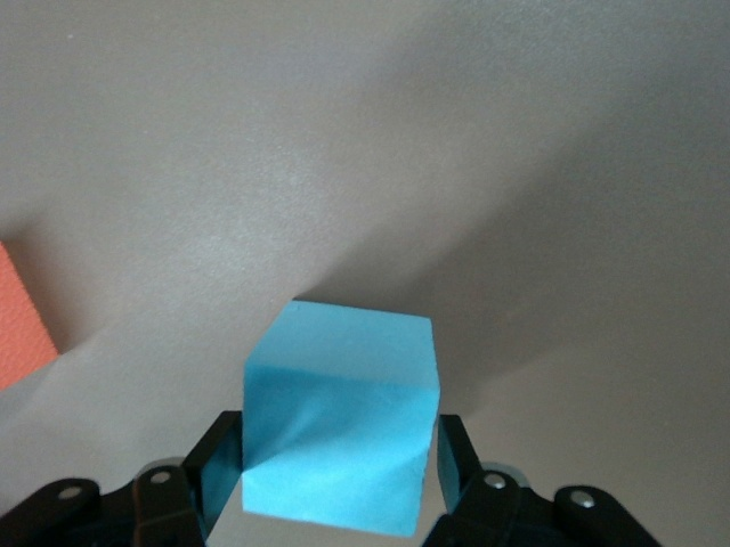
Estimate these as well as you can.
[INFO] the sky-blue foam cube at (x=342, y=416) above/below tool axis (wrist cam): 2.2cm up
